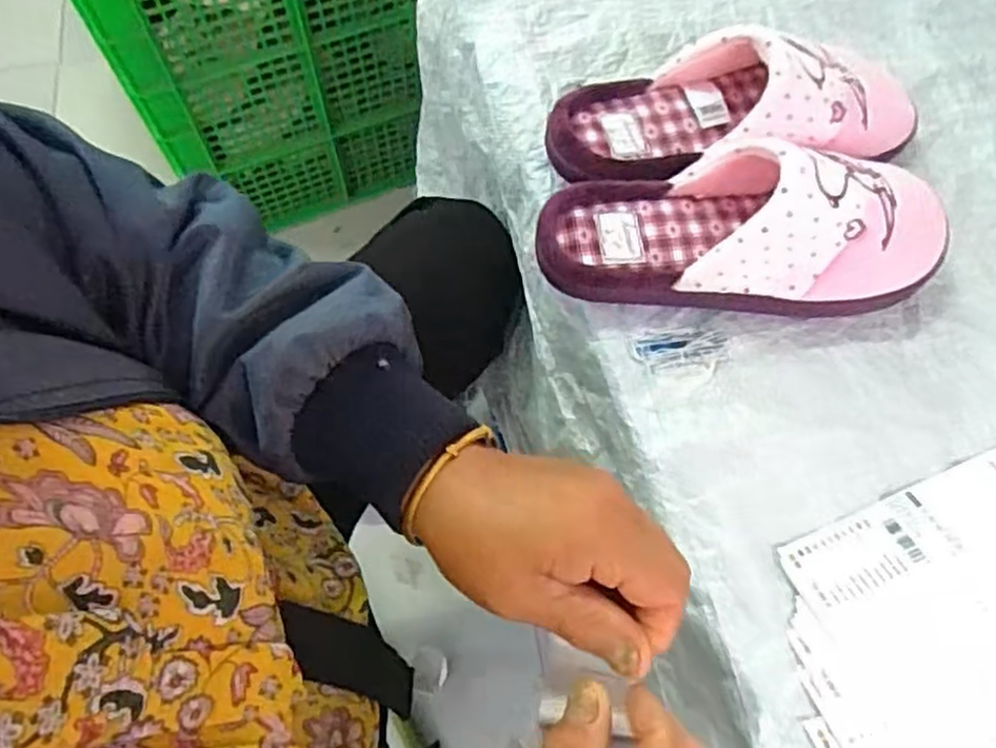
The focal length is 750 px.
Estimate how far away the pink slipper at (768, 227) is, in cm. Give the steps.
Edge pixels: (541, 211), (950, 240)
True span across the line of sight ≈ 23.9 cm
Apparent span = √((950 - 541)² + (240 - 211)²) = 410 px
Distance = focal length · true span / apparent span = 750 · 23.9 / 410 = 43.7 cm
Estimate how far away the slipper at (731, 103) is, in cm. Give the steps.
Edge pixels: (545, 135), (913, 102)
True span across the line of sight ≈ 23.5 cm
Apparent span = √((913 - 545)² + (135 - 102)²) = 369 px
Distance = focal length · true span / apparent span = 750 · 23.5 / 369 = 47.8 cm
